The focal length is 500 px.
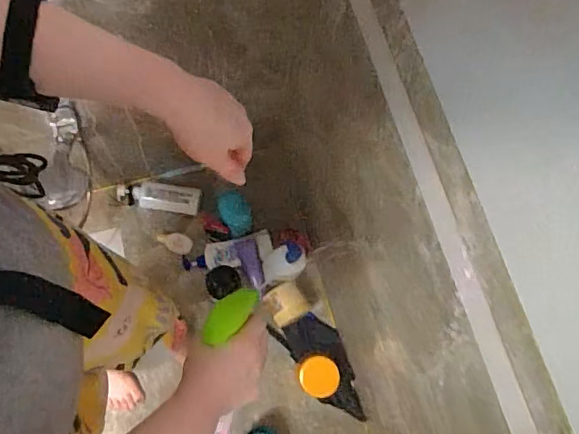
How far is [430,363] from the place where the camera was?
833 millimetres

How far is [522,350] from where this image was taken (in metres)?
0.57

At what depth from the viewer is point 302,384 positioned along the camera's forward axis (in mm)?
1383

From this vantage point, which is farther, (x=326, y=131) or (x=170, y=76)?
(x=326, y=131)

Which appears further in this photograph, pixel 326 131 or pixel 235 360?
pixel 326 131

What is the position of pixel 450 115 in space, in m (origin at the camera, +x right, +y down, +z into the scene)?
(0.176, -0.114, 0.590)

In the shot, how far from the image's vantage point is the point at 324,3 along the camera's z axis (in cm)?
87.2

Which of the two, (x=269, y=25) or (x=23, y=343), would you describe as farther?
(x=269, y=25)

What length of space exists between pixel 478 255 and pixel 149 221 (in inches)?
42.13

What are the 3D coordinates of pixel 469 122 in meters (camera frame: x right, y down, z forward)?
(0.193, -0.103, 0.577)

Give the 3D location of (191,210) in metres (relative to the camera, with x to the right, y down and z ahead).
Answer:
(-0.294, -0.018, 1.459)

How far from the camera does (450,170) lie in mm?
620

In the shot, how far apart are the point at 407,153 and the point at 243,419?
3.190 ft

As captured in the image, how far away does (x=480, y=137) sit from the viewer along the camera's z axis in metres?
0.57

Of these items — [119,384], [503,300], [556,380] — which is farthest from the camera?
[119,384]

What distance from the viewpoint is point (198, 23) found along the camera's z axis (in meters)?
0.88

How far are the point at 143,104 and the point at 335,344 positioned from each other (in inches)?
43.11

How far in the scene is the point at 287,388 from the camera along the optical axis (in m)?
1.39

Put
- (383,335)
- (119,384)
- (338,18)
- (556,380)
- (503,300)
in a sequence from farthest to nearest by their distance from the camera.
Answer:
(119,384), (383,335), (338,18), (503,300), (556,380)

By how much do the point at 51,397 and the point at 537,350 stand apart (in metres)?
0.47

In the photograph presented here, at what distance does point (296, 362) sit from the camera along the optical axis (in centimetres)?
140.7

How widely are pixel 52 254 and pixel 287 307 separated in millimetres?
993

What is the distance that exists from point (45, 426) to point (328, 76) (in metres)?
0.81
